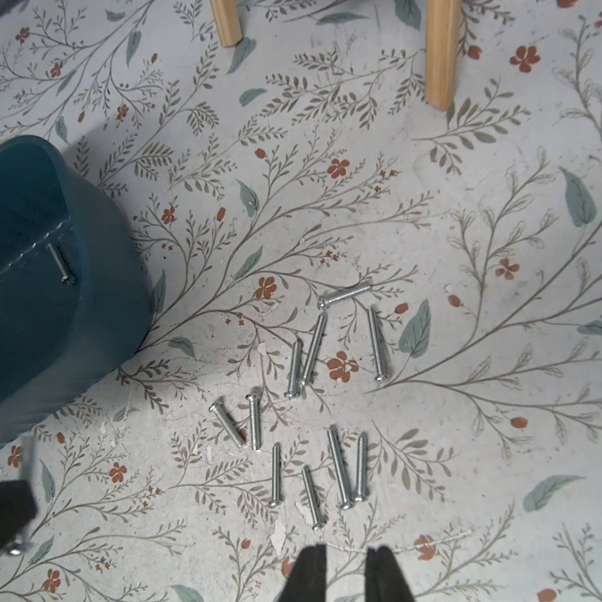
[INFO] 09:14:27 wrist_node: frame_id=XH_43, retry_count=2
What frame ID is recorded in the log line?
XH_43
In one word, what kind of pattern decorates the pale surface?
Floral
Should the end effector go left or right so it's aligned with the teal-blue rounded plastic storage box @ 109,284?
left
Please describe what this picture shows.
Several silver screws or bolts lie scattered on a pale, patterned surface beside a teal container that has another one inside, with dark gripper fingers visible at the bottom edge.
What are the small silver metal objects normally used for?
Fastening parts together
